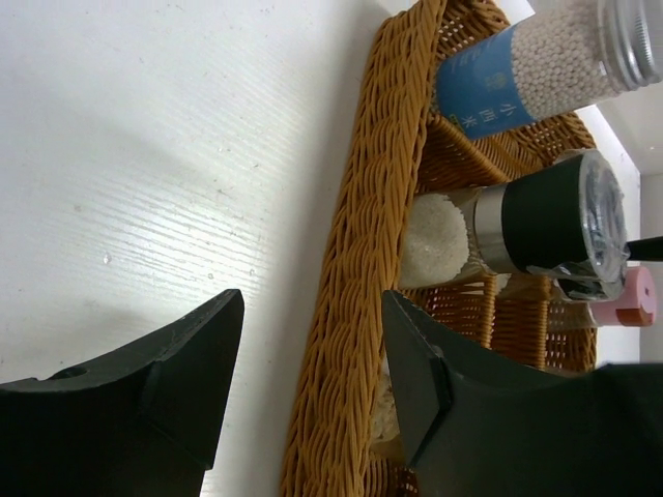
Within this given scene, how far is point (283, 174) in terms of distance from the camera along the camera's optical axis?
242 mm

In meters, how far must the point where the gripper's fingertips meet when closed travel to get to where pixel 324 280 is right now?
0.10

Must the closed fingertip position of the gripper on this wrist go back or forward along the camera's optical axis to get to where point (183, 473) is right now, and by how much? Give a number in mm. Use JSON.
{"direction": "back", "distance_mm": 57}

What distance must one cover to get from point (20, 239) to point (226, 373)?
0.345ft

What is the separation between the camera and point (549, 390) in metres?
0.04

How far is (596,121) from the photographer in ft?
2.02

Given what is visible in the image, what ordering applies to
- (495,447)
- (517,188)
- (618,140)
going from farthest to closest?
(618,140) → (517,188) → (495,447)

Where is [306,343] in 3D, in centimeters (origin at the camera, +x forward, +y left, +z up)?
(24.4, 1.1, -5.3)

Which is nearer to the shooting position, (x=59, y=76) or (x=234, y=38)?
(x=59, y=76)

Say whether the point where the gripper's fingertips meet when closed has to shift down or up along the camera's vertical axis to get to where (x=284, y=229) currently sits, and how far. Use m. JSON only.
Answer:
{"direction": "up", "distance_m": 0.031}

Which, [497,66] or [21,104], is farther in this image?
[497,66]

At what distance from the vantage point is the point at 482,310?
26.7 cm

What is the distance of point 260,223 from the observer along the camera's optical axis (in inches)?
9.06

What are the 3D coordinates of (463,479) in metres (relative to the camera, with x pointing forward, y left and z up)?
(0.068, -0.024, -0.038)

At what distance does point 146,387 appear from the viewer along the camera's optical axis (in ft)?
0.24

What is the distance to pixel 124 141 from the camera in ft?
0.62

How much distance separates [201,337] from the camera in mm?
104

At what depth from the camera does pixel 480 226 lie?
21.1cm

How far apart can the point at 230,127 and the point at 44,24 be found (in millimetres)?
90

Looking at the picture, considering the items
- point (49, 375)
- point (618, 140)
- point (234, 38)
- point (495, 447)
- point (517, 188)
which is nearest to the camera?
point (495, 447)

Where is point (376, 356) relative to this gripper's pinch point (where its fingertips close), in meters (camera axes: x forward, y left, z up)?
(0.045, -0.030, -0.033)

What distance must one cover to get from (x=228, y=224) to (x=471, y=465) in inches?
7.05

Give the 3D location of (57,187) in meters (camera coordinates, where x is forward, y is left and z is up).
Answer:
(0.169, 0.113, 0.028)

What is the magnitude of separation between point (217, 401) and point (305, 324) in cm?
12.7

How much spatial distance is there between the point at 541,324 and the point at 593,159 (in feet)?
0.57

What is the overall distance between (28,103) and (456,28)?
28.8 cm

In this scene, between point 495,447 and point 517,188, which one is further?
point 517,188
